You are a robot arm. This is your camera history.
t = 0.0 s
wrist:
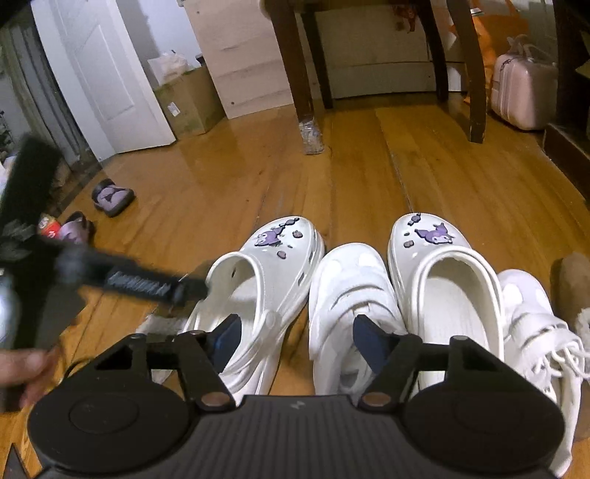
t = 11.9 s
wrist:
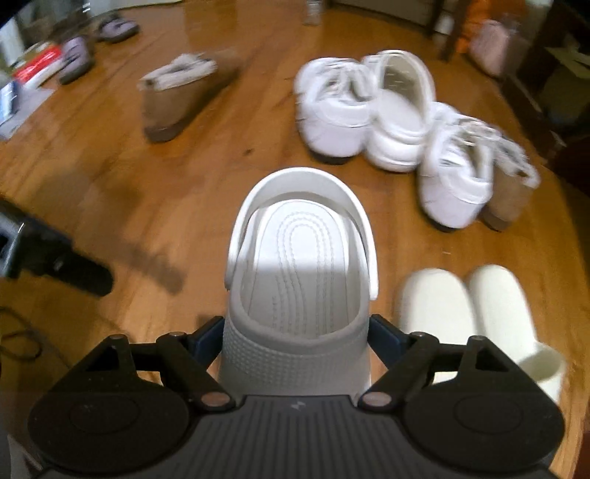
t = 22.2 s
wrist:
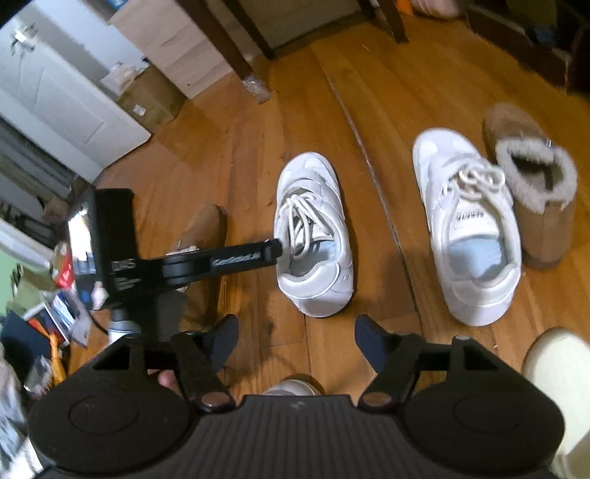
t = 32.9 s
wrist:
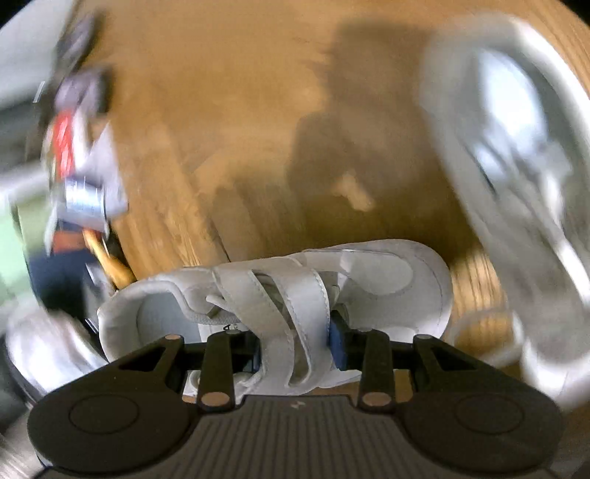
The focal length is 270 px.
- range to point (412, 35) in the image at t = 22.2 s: 50.4 cm.
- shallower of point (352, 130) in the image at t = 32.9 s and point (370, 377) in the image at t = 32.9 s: Point (370, 377) in the image at t = 32.9 s.
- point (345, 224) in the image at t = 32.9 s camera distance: 24.0 cm.
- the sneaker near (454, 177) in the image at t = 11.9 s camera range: 25.8 cm.
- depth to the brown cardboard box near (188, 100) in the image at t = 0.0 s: 85.3 cm.
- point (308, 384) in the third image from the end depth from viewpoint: 9.7 cm.
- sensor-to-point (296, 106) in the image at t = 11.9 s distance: 36.5 cm.
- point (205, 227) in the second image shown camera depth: 26.2 cm.
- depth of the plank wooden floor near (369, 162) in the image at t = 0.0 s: 51.6 cm.
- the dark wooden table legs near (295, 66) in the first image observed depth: 46.2 cm.
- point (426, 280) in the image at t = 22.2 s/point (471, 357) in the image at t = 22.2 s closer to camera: Point (471, 357) in the image at t = 22.2 s.
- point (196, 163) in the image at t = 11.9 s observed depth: 29.7 cm.
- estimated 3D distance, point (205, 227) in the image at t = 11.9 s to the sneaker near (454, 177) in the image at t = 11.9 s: 27.0 cm.
